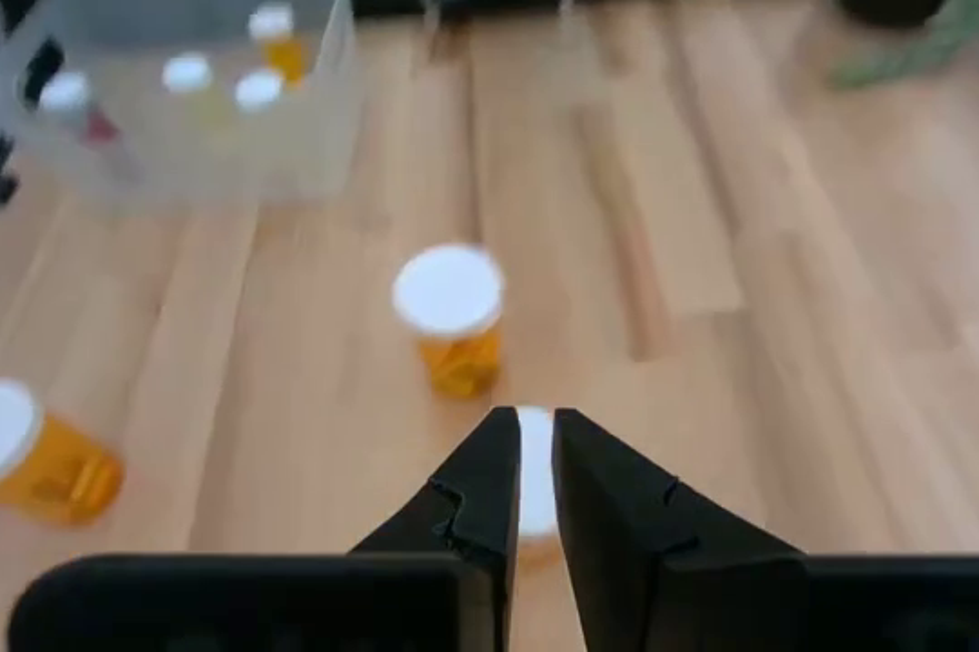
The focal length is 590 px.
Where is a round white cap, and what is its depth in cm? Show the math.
Location: (185, 69)
Opposite edges: (162, 73), (211, 73)
Size in pixels = 211 - 162 = 49 px
Real size ~ 3.0 cm
Distance from the camera = focal length * real size / size in pixels = 590 * 3.0 / 49 = 36.1 cm
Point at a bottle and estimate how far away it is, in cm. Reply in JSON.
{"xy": [274, 46], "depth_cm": 37.1}
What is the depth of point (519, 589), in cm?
24.1
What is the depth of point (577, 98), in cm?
41.6
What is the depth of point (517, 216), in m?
0.358
